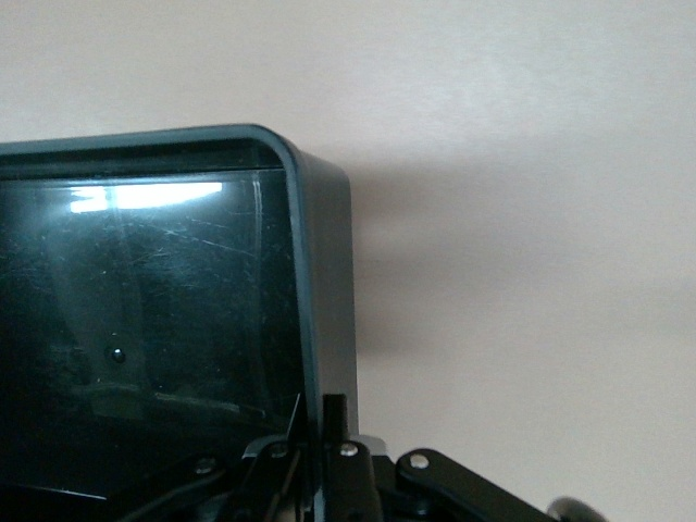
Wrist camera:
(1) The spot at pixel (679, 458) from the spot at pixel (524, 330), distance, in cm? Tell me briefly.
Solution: They're about 13.8 cm apart.
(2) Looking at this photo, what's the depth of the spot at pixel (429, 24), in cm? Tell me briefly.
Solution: Somewhere near 22.9 cm.
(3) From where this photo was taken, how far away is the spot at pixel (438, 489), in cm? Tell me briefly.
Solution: Around 9.8 cm.
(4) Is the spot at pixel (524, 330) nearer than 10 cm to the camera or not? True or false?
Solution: false
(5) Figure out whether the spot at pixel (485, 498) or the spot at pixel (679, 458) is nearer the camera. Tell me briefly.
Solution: Should be the spot at pixel (485, 498).
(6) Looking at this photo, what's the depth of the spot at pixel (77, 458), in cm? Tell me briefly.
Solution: About 25.2 cm from the camera.
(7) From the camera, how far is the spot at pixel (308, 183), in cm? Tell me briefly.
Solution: Looks like 12.1 cm.
